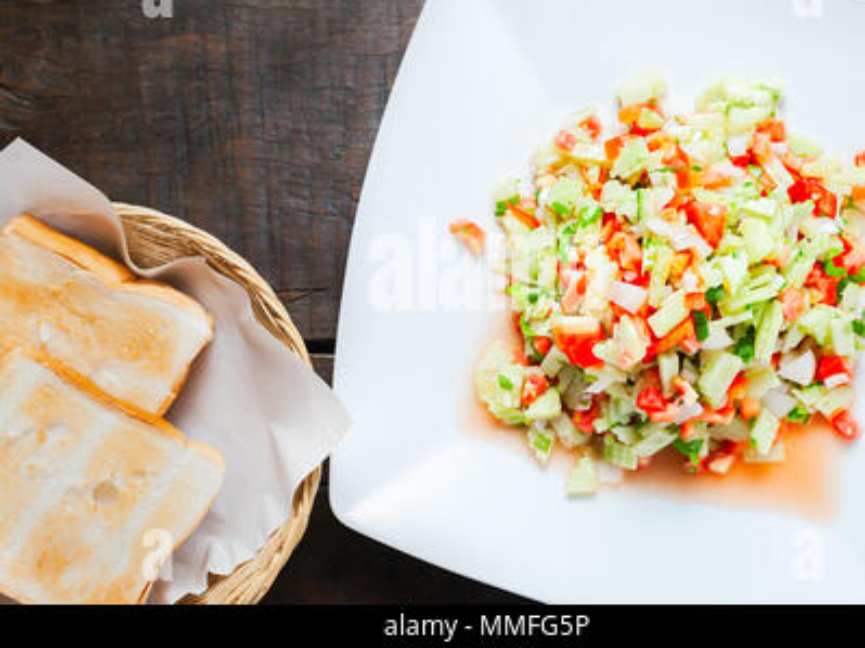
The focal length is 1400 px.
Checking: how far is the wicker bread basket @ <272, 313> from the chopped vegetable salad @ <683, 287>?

19.2 centimeters

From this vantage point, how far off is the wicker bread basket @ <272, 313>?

65.9 centimeters

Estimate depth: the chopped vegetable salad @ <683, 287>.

64.1 centimeters

